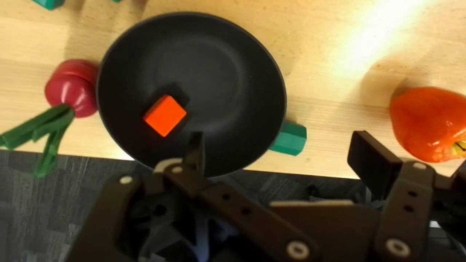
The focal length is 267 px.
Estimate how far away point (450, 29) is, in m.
0.277
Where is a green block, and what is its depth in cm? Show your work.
Position in the image: (289, 138)
Opposite edges: (284, 153), (296, 123)
Size in pixels = sqrt((296 - 284)^2 + (153 - 123)^2) = 32 px
True size ≈ 3.9 cm
Depth = focal length * true size / size in pixels = 267 * 3.9 / 32 = 32.5 cm
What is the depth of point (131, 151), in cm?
26.9
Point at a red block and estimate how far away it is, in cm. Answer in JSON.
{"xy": [165, 115], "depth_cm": 28.5}
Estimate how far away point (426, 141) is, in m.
0.268
